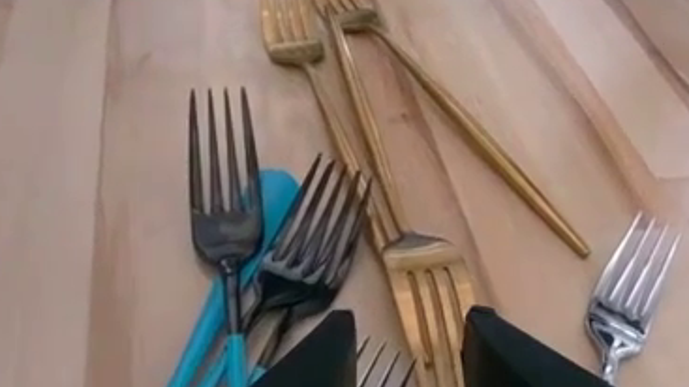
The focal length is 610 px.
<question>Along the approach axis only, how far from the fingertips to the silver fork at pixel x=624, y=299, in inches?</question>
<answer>4.0 in.</answer>
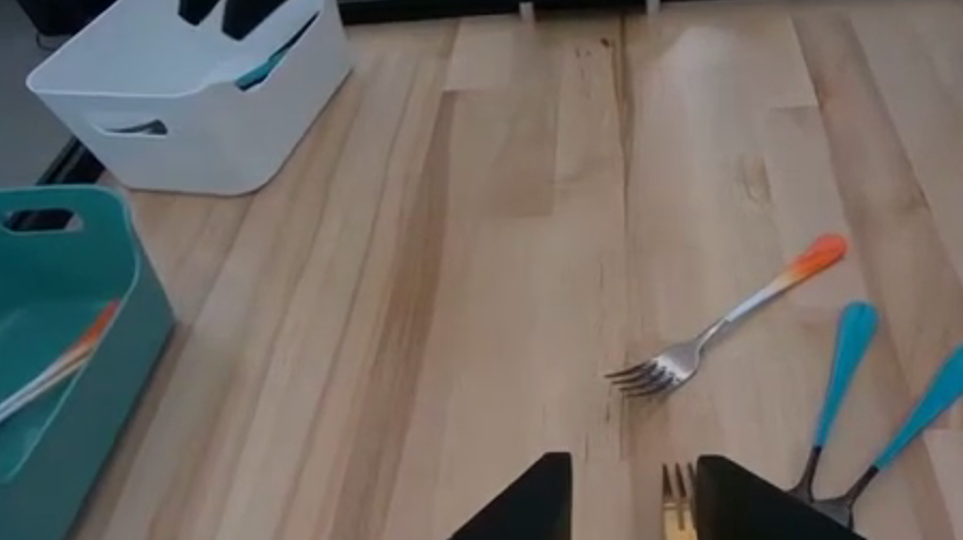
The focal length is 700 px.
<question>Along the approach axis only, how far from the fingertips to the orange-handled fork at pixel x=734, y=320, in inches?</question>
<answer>10.5 in.</answer>
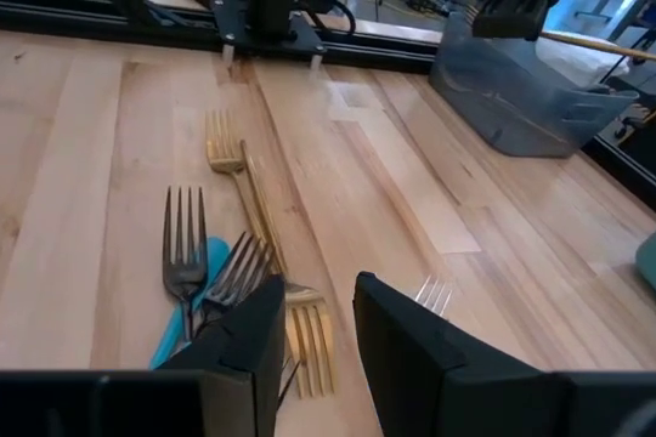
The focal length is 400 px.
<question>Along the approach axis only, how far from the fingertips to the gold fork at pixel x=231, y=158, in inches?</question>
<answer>8.4 in.</answer>
